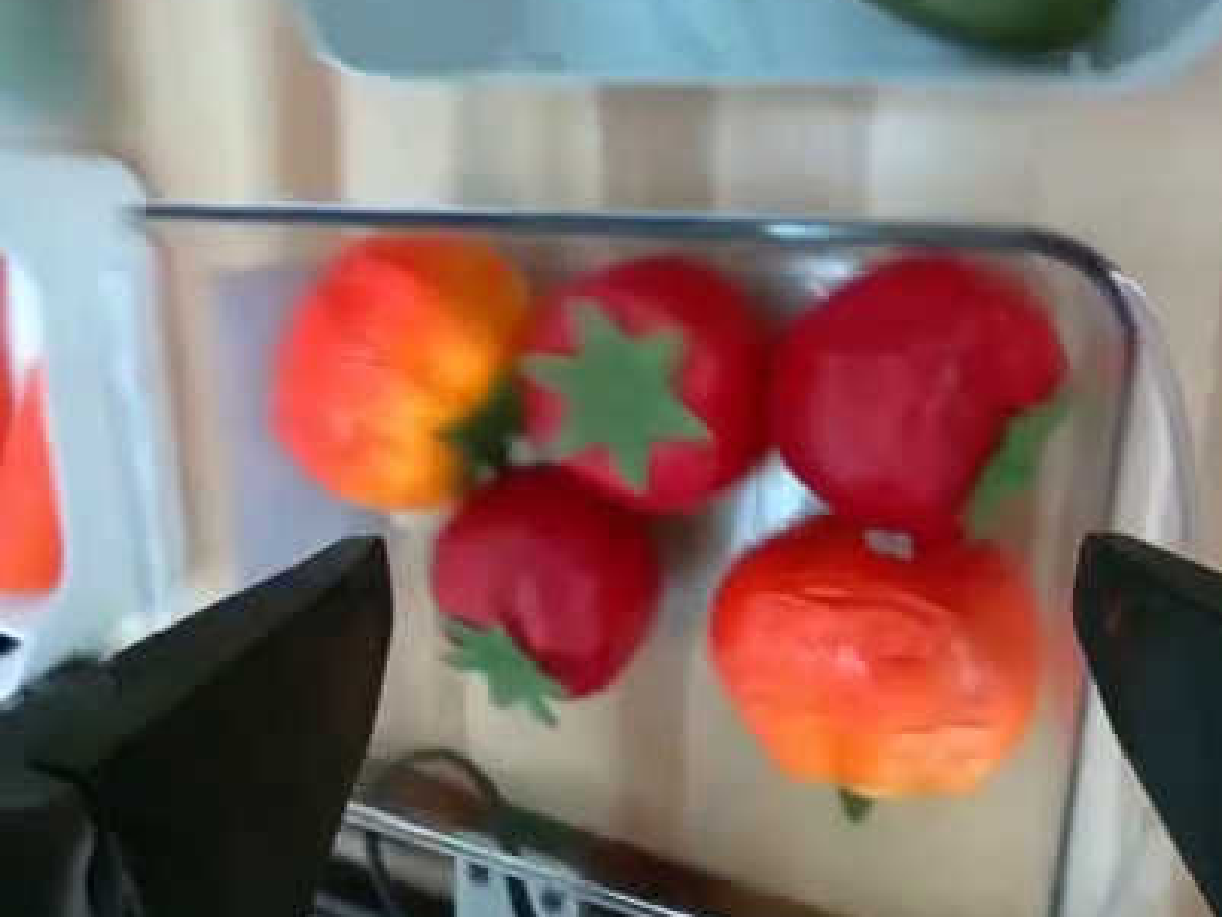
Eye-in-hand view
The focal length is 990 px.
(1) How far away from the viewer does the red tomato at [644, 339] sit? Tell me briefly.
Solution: Looks like 23.0 cm.
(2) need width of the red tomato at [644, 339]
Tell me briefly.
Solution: Around 5.8 cm across.
